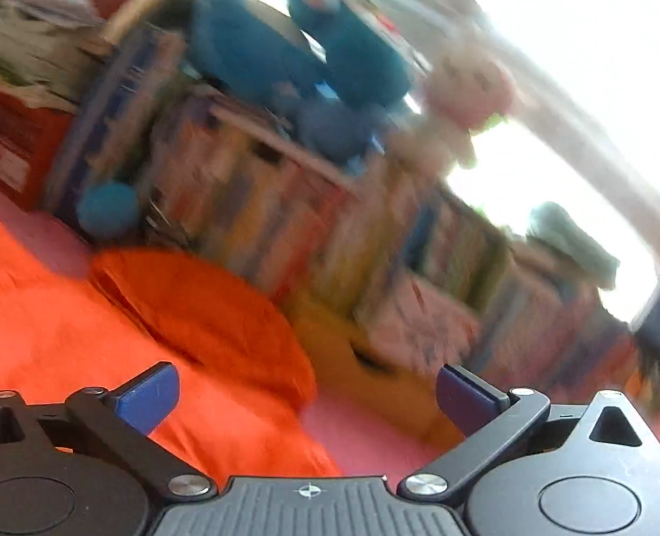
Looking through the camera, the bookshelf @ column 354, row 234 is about 20.6 inches away.
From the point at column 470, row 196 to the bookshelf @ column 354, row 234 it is 6.7 inches.
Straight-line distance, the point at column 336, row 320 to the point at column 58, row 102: 17.2 inches.
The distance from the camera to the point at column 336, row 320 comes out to 19.1 inches.
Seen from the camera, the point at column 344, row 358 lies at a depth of 18.7 inches.
